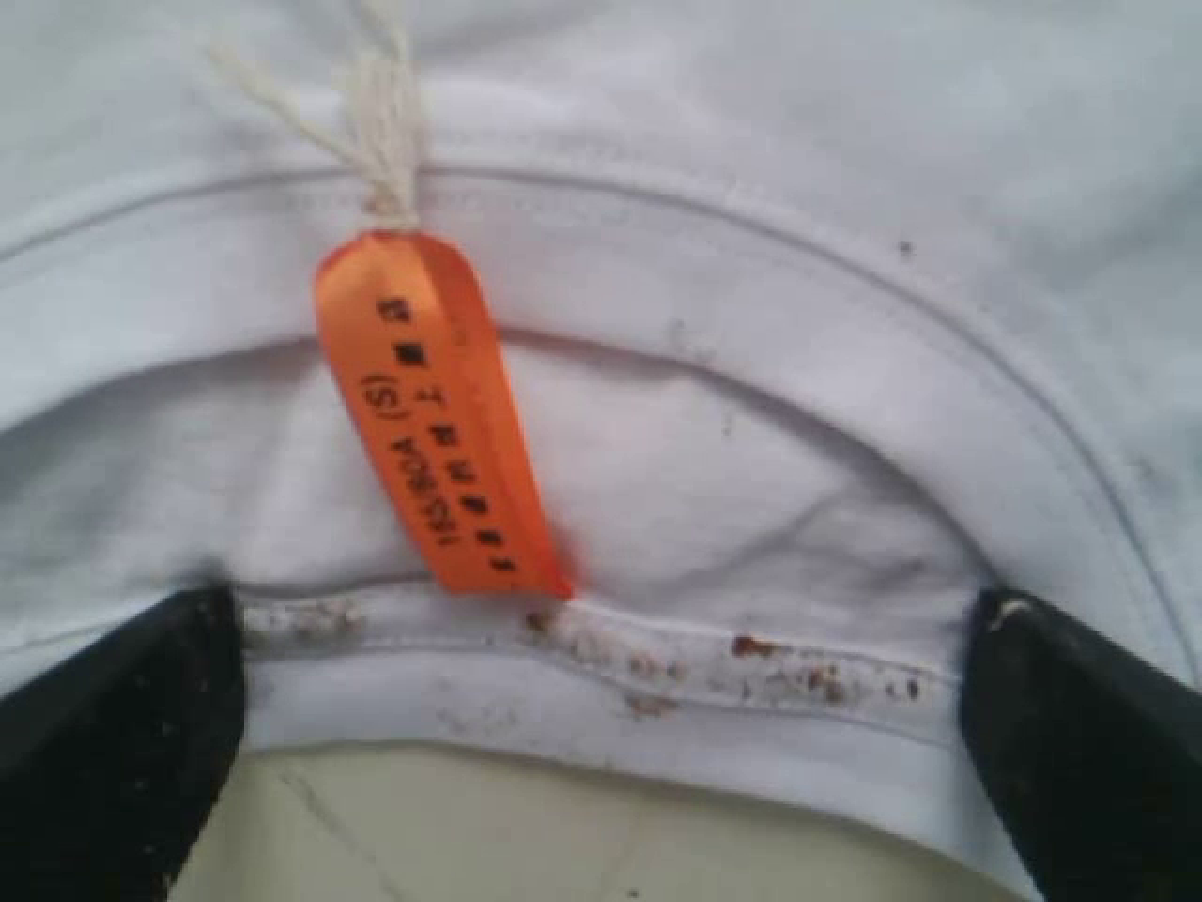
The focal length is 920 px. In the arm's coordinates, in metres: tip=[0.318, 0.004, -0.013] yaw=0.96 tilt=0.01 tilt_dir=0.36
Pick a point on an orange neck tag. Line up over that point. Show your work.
Orange neck tag: pixel (442, 412)
Where the gripper would land: (609, 645)
Gap right in the picture: about -0.019 m
Gap up in the picture: about 0.037 m
Picture right, in the arm's axes = (cos(yaw), sin(yaw)) = (cos(0.96), sin(0.96)) = (0.574, 0.819)
Picture up, in the arm's axes = (-sin(yaw), cos(yaw)) = (-0.819, 0.574)
Move = gap right * picture right + gap up * picture up = -0.019 * (0.574, 0.819) + 0.037 * (-0.819, 0.574) = (-0.041, 0.006) m
New position = tip + move = (0.318, 0.004) + (-0.041, 0.006) = (0.277, 0.010) m
Distance to move = sqrt((-0.041)^2 + 0.006^2) = 0.041 m
Lined up before moving (within 0.02 m)? 0.041 >= 0.02, so no
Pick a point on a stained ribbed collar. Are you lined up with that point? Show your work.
Stained ribbed collar: pixel (620, 660)
Where the gripper would land: (609, 645)
Gap right in the picture: about 0.002 m
Gap up in the picture: about -0.002 m
Picture right, in the arm's axes = (cos(yaw), sin(yaw)) = (cos(0.96), sin(0.96)) = (0.574, 0.819)
Picture up, in the arm's axes = (-sin(yaw), cos(yaw)) = (-0.819, 0.574)
Move = gap right * picture right + gap up * picture up = 0.002 * (0.574, 0.819) + (-0.002) * (-0.819, 0.574) = (0.003, 0.000) m
New position = tip + move = (0.318, 0.004) + (0.003, 0.000) = (0.321, 0.004) m
Distance to move = sqrt(0.003^2 + 0.000^2) = 0.003 m
Lined up (within 0.02 m)? 0.003 < 0.02, so yes
